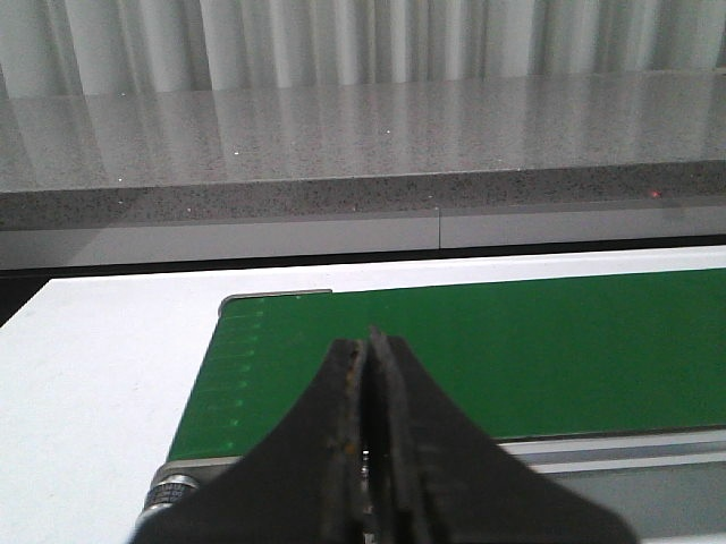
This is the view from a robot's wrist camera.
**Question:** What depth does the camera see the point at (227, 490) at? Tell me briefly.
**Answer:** The depth of the point at (227, 490) is 6.4cm.

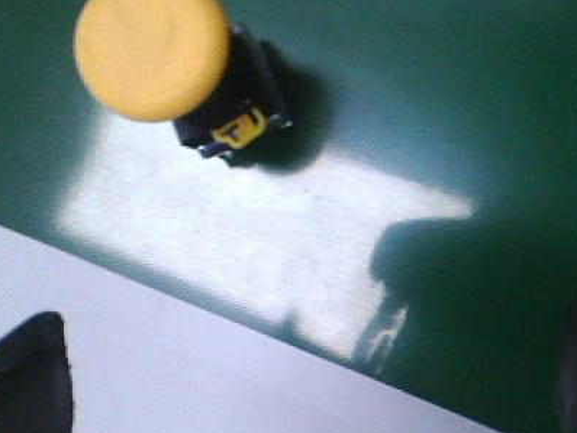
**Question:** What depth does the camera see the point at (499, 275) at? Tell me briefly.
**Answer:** The depth of the point at (499, 275) is 21.9cm.

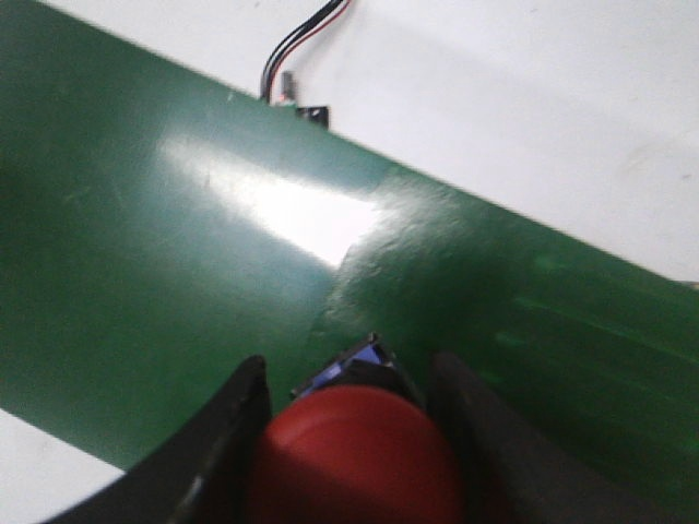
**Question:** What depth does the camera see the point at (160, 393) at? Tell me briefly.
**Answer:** The depth of the point at (160, 393) is 20.7cm.

